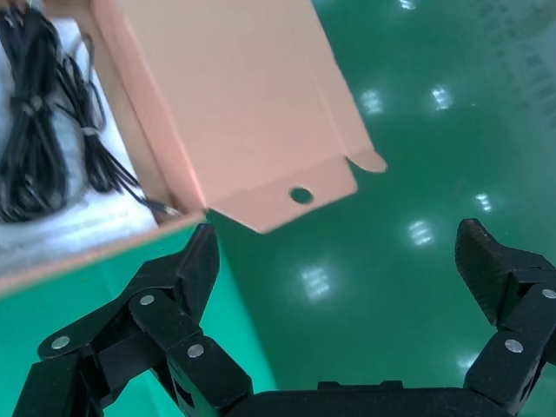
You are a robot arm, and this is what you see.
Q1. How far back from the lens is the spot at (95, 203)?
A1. About 35cm.

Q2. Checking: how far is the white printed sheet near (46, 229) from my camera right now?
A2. About 32cm.

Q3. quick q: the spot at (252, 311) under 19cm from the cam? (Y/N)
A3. N.

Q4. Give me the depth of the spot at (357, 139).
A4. About 47cm.

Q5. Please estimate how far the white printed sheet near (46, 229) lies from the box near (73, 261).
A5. About 3cm.

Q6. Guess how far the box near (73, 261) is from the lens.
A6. About 32cm.

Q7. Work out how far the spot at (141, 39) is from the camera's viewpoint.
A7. About 36cm.

